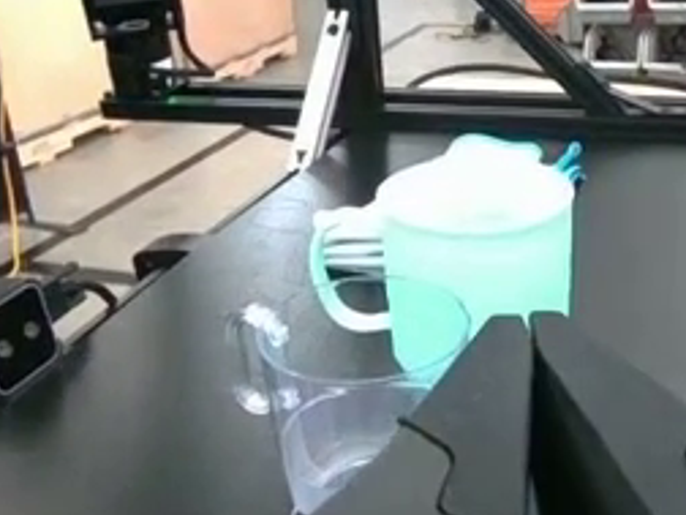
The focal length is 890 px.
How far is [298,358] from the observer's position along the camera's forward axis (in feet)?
1.482

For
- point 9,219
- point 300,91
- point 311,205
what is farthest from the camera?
point 9,219

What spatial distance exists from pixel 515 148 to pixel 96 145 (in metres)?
3.208

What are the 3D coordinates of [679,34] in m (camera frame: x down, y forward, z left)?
(-0.605, 2.273, -0.912)

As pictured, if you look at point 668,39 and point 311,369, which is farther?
point 668,39

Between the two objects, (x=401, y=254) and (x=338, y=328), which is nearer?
(x=401, y=254)

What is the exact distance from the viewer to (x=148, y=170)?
332.7 cm

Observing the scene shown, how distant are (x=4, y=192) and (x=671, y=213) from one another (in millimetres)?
2664

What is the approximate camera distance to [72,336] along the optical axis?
0.488m

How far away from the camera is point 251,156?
339.5 cm

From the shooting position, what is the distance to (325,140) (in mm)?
744

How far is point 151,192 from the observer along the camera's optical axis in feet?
10.218

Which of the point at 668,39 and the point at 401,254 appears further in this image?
the point at 668,39

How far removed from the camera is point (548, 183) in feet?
1.296

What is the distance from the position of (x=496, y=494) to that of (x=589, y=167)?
0.619 m

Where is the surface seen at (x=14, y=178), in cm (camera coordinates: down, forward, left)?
(-25.5, 288.1, 102.0)

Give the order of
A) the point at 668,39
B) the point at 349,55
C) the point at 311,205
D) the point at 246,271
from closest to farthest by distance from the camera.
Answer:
1. the point at 246,271
2. the point at 311,205
3. the point at 349,55
4. the point at 668,39

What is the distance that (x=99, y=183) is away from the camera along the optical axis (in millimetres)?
3248

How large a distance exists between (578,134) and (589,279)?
0.249 meters

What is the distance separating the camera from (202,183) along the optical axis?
3.161 metres

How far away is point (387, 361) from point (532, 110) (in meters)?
0.371

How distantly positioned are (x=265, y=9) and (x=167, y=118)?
9.620ft

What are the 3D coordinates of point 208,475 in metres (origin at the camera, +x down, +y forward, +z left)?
(0.089, 0.379, 0.054)
